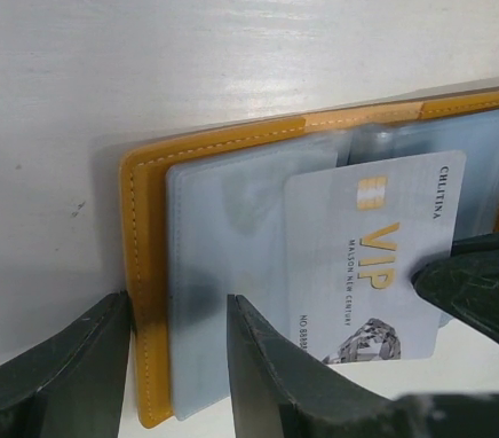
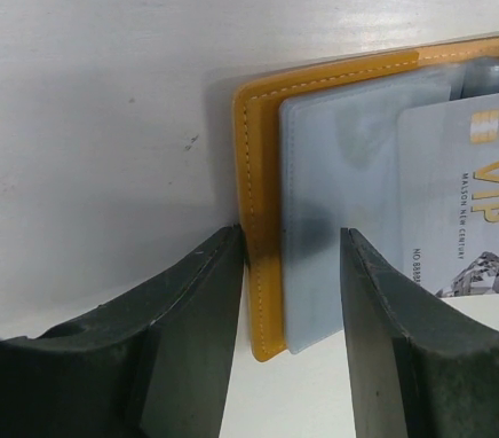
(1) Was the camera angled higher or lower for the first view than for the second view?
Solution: higher
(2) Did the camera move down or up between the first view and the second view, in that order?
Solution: down
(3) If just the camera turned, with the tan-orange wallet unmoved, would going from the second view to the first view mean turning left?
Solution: no
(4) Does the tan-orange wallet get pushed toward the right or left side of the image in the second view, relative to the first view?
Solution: right
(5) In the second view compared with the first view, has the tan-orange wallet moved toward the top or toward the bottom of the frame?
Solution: toward the top
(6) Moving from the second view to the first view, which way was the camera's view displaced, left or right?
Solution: right
